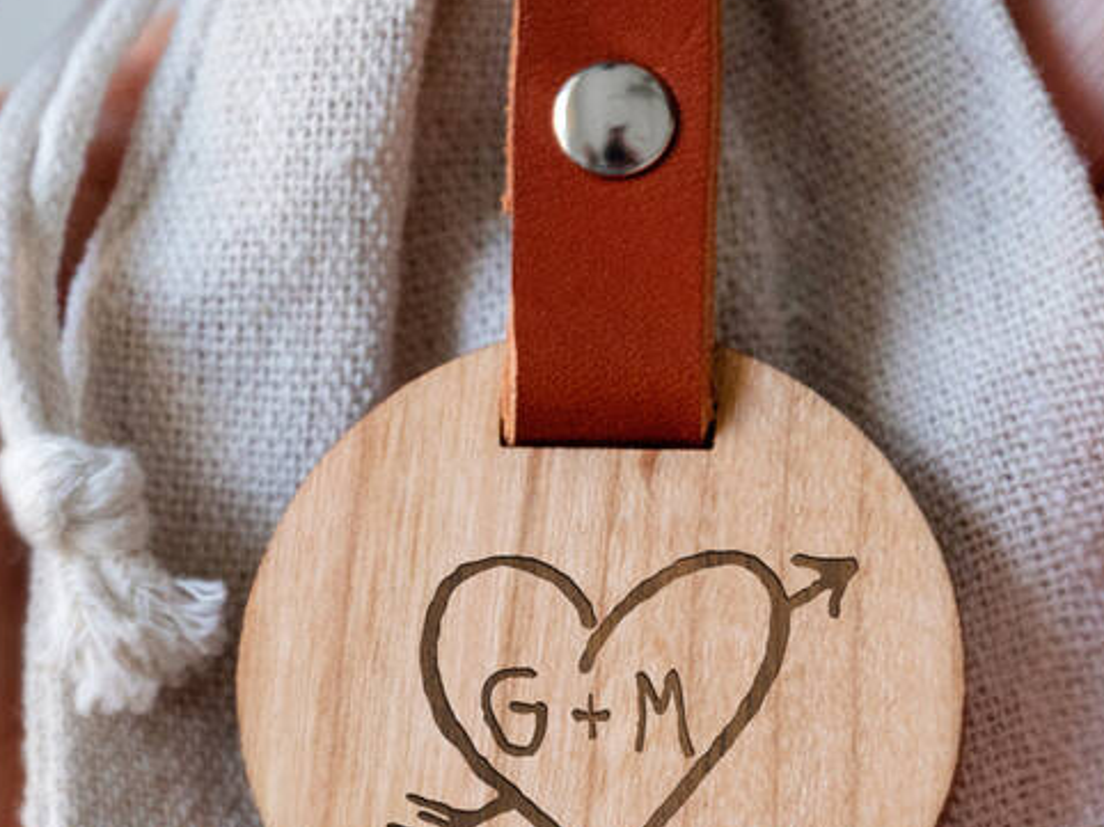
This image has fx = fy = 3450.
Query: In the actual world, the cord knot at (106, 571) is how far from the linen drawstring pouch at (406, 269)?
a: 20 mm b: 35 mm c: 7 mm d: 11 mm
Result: b
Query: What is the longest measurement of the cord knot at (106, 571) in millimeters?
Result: 19 mm.
